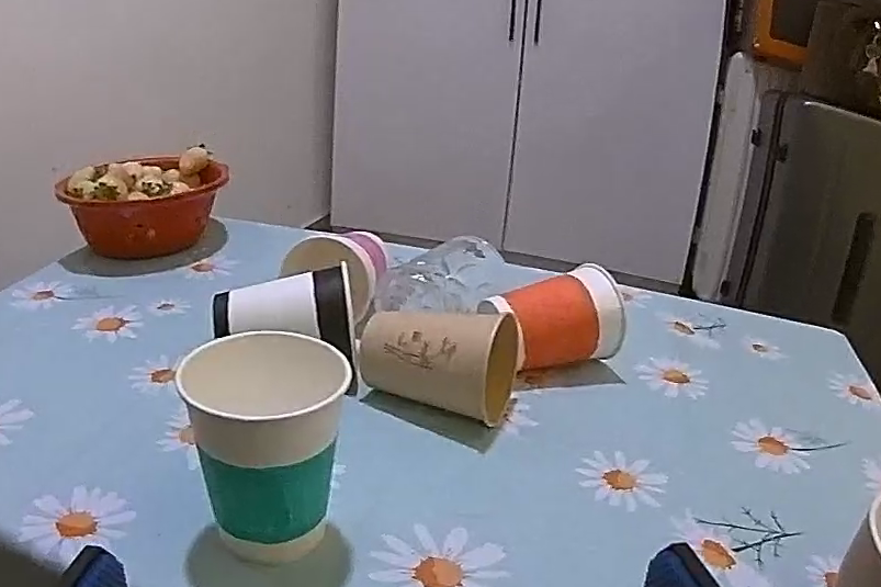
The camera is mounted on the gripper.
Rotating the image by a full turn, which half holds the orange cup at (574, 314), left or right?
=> right
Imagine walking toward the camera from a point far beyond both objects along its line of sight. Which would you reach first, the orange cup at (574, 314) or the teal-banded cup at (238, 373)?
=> the orange cup
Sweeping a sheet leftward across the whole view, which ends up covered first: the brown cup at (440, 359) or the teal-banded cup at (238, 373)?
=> the brown cup
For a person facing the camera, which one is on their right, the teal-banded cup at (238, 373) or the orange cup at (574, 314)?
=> the teal-banded cup
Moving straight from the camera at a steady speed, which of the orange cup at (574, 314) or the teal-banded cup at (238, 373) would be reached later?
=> the orange cup
